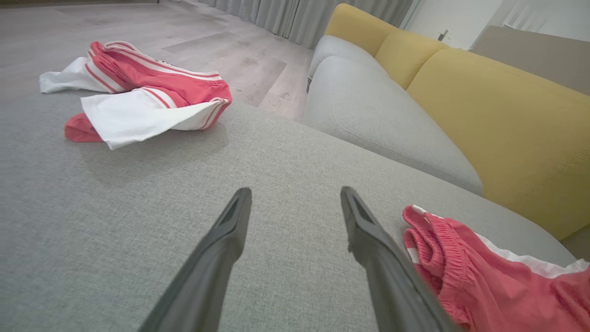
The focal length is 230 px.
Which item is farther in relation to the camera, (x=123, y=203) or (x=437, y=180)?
(x=437, y=180)

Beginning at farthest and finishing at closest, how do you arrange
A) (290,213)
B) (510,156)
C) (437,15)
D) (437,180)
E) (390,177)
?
(437,15) > (510,156) > (437,180) > (390,177) > (290,213)

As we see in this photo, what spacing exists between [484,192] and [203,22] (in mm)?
2779

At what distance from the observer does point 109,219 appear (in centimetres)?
17.9

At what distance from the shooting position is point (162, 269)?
0.549ft

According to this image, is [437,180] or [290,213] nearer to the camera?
[290,213]

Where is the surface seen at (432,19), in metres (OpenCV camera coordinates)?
(1.389, -1.596, 2.212)

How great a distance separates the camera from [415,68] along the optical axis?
1525mm

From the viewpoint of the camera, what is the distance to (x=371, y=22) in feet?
7.688

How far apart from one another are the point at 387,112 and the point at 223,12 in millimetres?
3428

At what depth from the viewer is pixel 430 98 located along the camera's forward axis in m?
1.227

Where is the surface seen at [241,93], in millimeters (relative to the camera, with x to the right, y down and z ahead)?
(-326, -497, 1343)

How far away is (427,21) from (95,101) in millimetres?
3053

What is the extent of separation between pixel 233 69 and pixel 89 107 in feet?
5.113

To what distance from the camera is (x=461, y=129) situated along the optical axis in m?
0.931

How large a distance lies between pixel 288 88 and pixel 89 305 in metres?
1.718

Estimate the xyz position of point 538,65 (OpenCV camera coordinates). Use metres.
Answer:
(1.178, -0.541, 1.021)

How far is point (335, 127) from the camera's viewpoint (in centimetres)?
62.6

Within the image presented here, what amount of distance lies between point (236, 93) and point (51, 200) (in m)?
1.267

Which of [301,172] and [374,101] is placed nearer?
[301,172]

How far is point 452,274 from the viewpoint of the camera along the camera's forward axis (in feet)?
0.645

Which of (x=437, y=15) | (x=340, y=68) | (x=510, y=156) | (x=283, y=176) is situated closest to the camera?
(x=283, y=176)

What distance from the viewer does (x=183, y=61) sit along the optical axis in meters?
1.393
